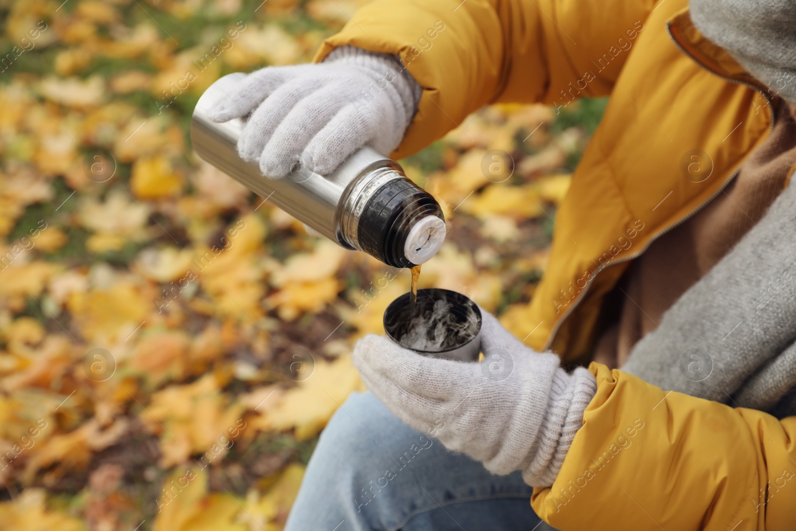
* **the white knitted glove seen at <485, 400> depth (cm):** 67.2
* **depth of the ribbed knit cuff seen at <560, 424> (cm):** 67.6
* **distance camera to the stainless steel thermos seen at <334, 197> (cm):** 69.4
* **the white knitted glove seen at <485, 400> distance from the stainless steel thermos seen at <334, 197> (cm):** 18.3
